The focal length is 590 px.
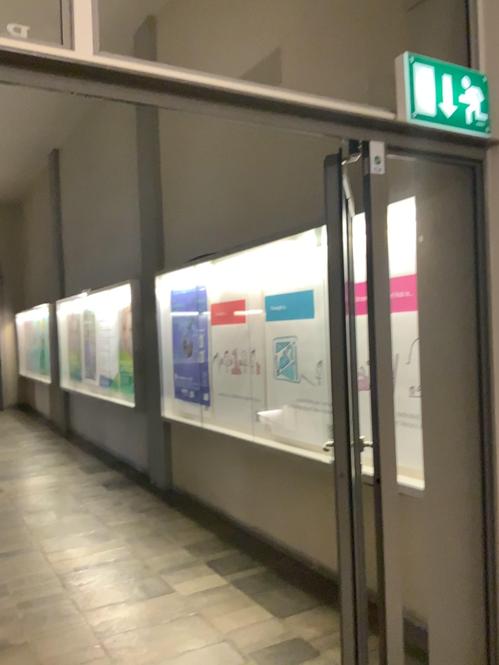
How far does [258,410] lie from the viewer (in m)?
4.41

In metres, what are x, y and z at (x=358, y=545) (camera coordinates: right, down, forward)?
(0.33, 0.66, 1.82)

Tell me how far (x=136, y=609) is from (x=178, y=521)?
1.61 m

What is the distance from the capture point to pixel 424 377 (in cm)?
224

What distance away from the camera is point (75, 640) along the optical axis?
3.04m

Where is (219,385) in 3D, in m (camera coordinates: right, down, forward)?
(-0.25, 0.44, 4.92)

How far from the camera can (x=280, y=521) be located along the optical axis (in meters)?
4.23

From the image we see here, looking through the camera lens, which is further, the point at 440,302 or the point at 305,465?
the point at 305,465

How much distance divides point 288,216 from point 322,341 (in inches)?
35.8

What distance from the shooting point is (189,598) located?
11.4ft

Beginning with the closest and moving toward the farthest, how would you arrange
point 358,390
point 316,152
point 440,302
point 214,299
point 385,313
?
1. point 385,313
2. point 440,302
3. point 358,390
4. point 316,152
5. point 214,299

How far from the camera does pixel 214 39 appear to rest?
196 inches

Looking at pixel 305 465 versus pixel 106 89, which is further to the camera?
pixel 305 465

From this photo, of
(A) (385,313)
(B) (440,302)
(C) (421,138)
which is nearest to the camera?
(A) (385,313)

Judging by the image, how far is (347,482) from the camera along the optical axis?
1.87m

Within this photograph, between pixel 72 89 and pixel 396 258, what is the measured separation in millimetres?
1991

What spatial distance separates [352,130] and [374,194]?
201 mm

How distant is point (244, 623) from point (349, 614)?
1531 millimetres

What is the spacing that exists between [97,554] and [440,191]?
3.44 m

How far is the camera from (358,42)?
3.30m

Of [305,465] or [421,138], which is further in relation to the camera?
[305,465]

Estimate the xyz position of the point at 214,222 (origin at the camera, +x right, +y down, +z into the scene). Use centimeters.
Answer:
(-29, -92, 491)

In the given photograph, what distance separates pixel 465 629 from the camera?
2127 millimetres
